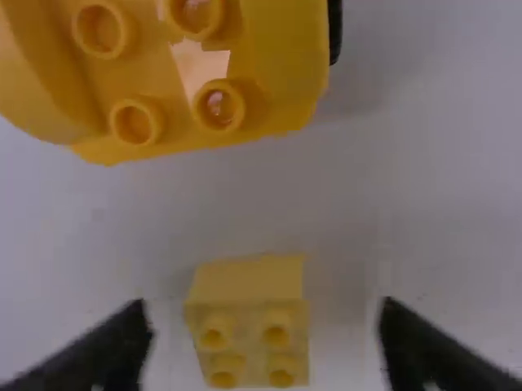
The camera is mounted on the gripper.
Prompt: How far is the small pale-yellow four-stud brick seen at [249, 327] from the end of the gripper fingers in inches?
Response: 0.6

